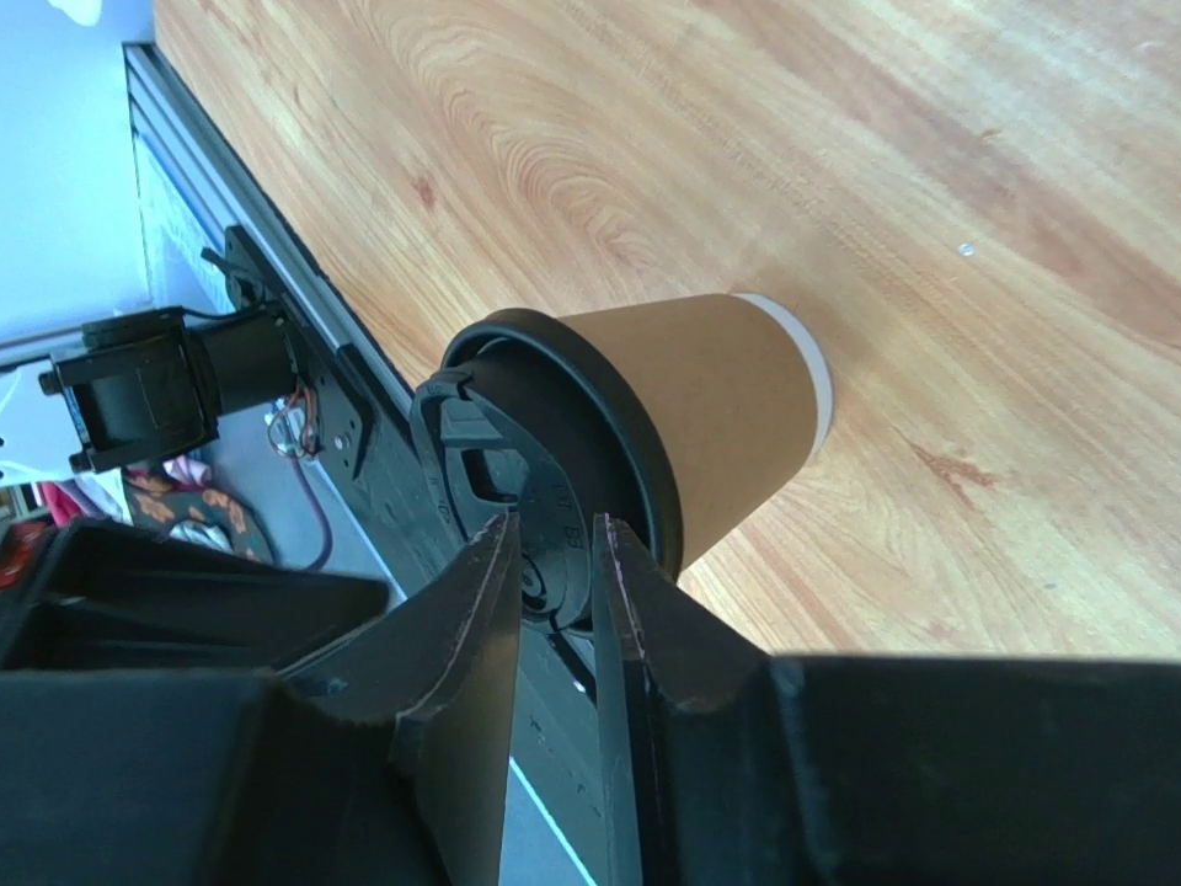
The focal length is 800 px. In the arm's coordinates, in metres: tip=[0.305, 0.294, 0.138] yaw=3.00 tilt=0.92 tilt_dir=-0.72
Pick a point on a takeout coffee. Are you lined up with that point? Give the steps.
Takeout coffee: pixel (703, 398)
Going straight down, the gripper lands at: (882, 373)
Error right in the image ~ -0.017 m
Error up in the image ~ 0.005 m (measured parallel to the ground, though from here the point appears below the landing spot)
Image right, in the arm's axes = (cos(yaw), sin(yaw)) = (cos(3.00), sin(3.00)) = (-0.990, 0.141)
Image up, in the arm's axes = (-sin(yaw), cos(yaw)) = (-0.141, -0.990)
Move = error right * image right + error up * image up = -0.017 * (-0.990, 0.141) + 0.005 * (-0.141, -0.990) = (0.016, -0.007) m
Goal = tip + move = (0.305, 0.294) + (0.016, -0.007) = (0.321, 0.287) m
Distance to move = sqrt(0.016**2 + (-0.007)**2) = 0.017 m
Lined up (within 0.02 m)? 0.017 < 0.02, so yes
